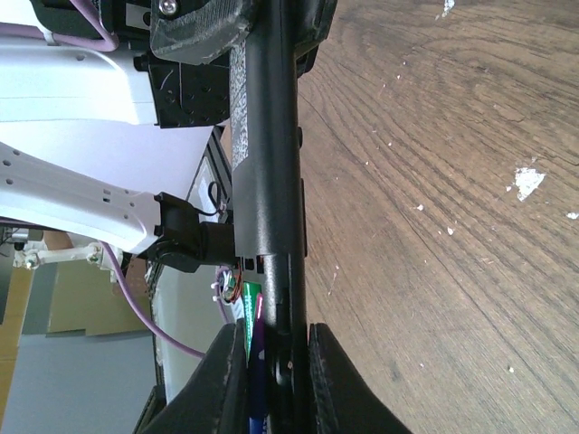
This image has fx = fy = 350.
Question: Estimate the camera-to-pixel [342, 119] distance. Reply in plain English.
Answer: 37.6 centimeters from the camera.

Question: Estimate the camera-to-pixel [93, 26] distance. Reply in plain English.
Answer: 19.8 centimeters from the camera.

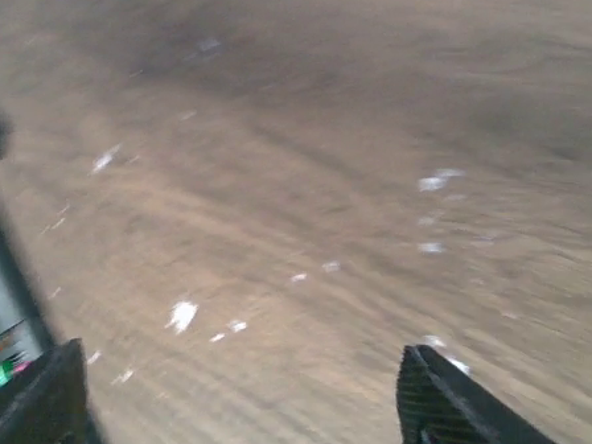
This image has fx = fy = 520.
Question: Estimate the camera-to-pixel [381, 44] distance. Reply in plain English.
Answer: 38.8 centimeters from the camera.

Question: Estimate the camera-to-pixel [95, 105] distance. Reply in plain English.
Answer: 45.5 centimeters from the camera.

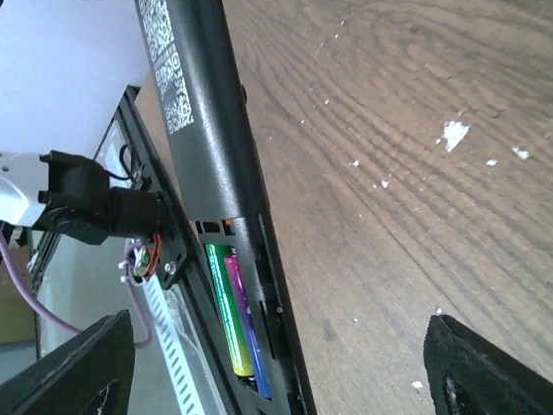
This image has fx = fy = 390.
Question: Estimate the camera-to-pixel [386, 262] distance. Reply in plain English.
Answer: 27.3 centimeters from the camera.

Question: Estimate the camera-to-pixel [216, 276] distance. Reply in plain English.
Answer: 11.9 centimeters from the camera.

